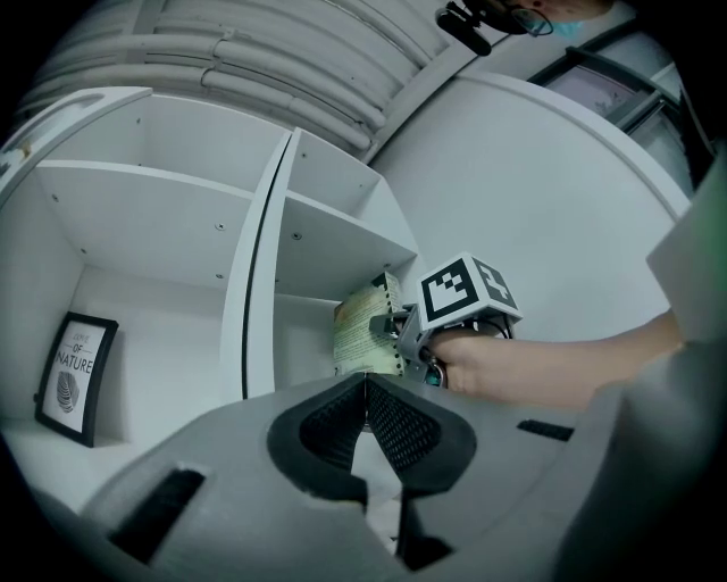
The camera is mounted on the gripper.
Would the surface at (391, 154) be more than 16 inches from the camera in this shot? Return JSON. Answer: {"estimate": true}
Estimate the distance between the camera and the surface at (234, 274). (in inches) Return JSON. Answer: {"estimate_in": 4.9}
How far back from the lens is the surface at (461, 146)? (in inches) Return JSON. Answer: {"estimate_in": 23.5}
